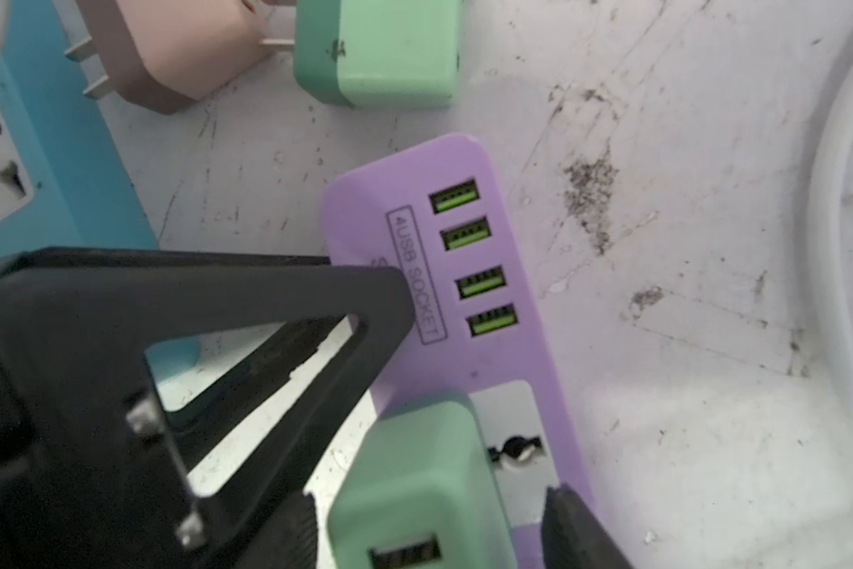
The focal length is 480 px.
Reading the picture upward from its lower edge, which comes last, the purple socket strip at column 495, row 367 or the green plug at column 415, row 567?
the purple socket strip
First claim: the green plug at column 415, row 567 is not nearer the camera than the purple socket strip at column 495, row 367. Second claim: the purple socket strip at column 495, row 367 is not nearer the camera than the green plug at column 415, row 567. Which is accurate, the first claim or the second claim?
the second claim
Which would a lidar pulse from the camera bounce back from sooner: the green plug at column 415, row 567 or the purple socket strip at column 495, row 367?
the green plug
